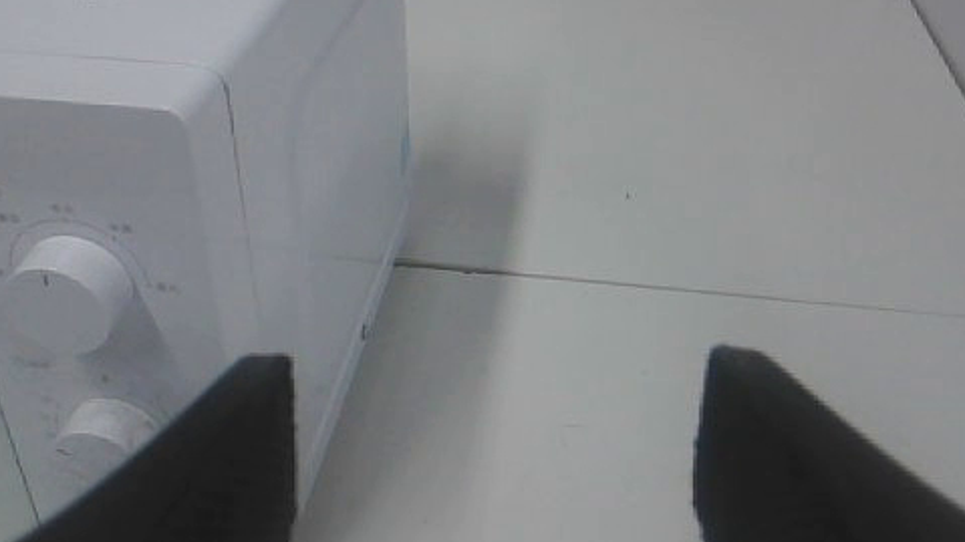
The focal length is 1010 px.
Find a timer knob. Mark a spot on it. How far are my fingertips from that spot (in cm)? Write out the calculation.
Where the fingertips would meet: pixel (493, 425), depth ≈ 12.0 cm
Timer knob: pixel (69, 297), depth ≈ 31.7 cm
Ahead = object depth - fingertip depth = 31.7 - 12.0 = 19.7 cm
Right of the fingertips ≈ -13.2 cm
Down from the fingertips ≈ 1.0 cm
Total distance = √(ahead² + right² + down²) = √(19.7² + (-13.2)² + 1.0²) = 23.7 cm
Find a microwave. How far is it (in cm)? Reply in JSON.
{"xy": [131, 146], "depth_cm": 30.4}
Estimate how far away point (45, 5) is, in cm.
35.4
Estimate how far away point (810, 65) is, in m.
0.877
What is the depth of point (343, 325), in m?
0.499
